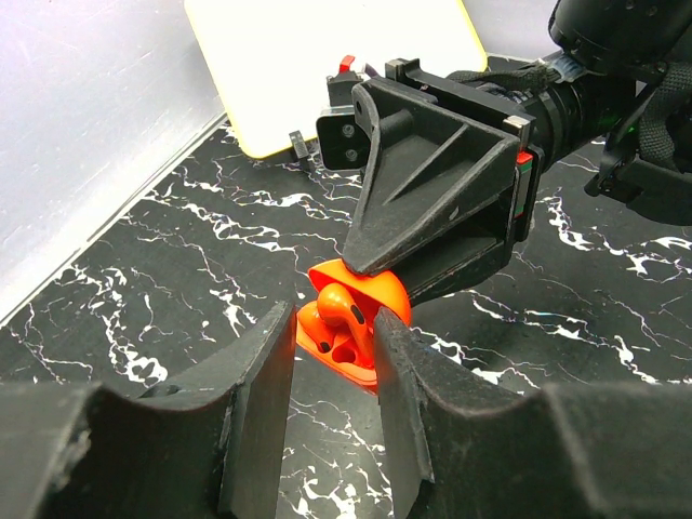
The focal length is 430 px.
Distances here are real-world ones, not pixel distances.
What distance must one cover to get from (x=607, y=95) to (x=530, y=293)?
0.166 meters

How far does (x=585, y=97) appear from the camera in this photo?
21.9 cm

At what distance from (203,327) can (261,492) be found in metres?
0.308

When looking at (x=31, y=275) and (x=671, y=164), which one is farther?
(x=31, y=275)

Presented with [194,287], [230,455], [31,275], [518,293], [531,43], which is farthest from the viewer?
[531,43]

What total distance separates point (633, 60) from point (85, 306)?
47.2 centimetres

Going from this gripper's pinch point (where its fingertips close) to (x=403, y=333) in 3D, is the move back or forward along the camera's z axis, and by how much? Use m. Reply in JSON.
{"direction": "back", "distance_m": 0.036}

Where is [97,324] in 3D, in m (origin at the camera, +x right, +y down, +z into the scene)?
(-0.231, 0.060, 0.405)

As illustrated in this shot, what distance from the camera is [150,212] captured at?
0.486 m

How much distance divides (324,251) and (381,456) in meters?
0.190

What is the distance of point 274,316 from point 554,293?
0.286m

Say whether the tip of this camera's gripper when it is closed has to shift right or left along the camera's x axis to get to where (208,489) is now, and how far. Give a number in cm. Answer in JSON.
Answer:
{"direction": "left", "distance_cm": 1.8}

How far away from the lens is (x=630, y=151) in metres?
0.218

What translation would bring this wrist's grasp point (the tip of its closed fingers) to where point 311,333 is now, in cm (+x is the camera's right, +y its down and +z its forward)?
(-0.8, 0.8, 1.1)

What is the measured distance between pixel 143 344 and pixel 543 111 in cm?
36.1

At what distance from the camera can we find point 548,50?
0.541 m

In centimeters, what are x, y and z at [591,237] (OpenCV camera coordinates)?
(21.9, -2.2, 36.3)

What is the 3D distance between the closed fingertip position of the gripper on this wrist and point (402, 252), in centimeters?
3.5

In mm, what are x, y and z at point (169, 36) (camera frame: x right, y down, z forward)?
(-205, -274, 509)

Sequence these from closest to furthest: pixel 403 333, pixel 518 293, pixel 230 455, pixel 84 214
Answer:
pixel 230 455 < pixel 403 333 < pixel 518 293 < pixel 84 214

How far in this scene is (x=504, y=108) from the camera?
0.179 meters

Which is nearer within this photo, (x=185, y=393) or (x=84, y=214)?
(x=185, y=393)

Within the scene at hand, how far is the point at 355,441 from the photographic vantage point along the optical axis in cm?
30.3

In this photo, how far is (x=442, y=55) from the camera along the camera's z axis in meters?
0.482

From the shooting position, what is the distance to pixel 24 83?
405mm

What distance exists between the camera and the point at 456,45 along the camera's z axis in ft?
1.587

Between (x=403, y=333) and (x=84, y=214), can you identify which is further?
(x=84, y=214)
